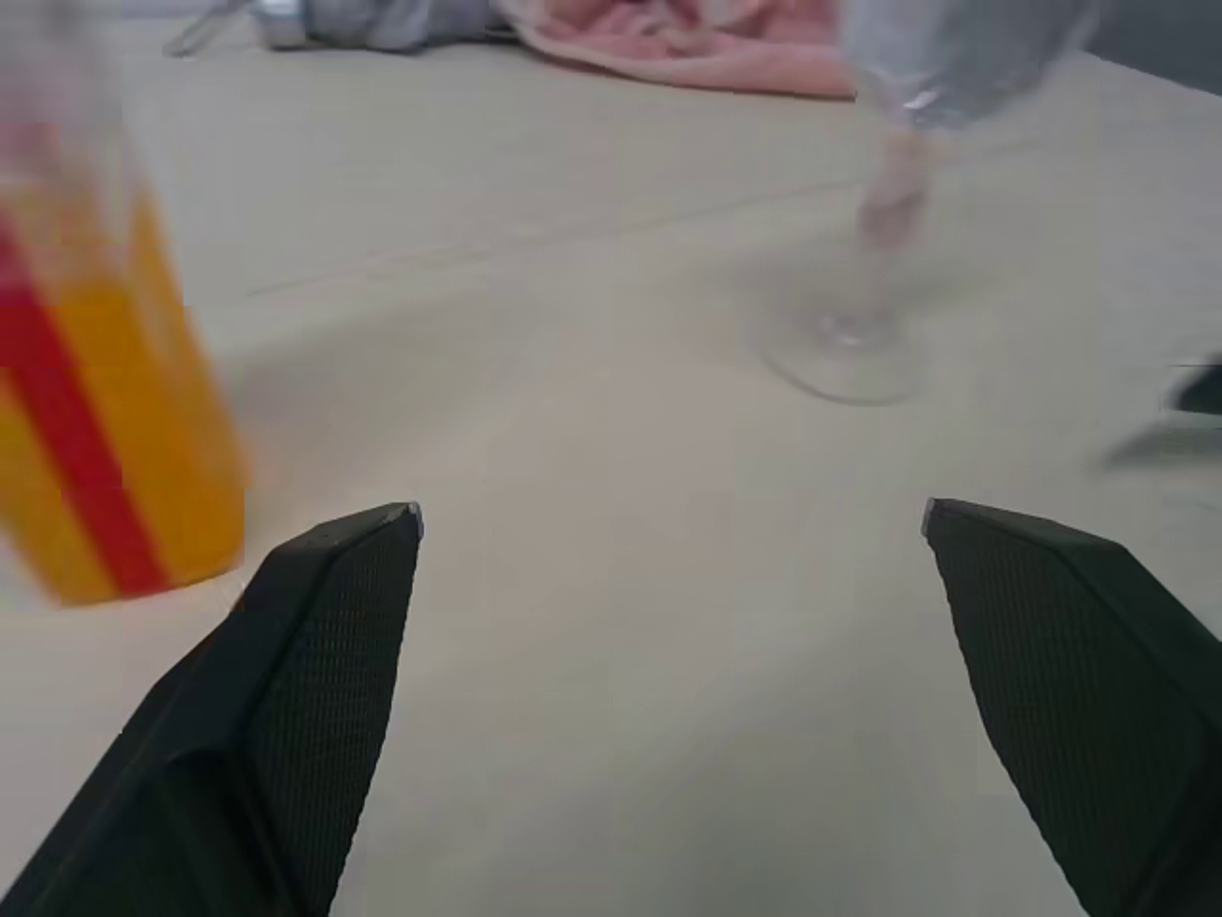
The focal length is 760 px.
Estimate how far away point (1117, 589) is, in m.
0.070
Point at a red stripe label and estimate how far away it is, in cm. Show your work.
Pixel: (48, 386)
Opposite edges: (35, 427), (89, 403)
Size in pixels = sqrt((89 - 35)^2 + (427 - 403)^2) = 59 px
Real size ≈ 1.1 cm
Depth = focal length * real size / size in pixels = 760 * 1.1 / 59 = 14.2 cm
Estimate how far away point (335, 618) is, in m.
0.073
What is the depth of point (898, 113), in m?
0.214
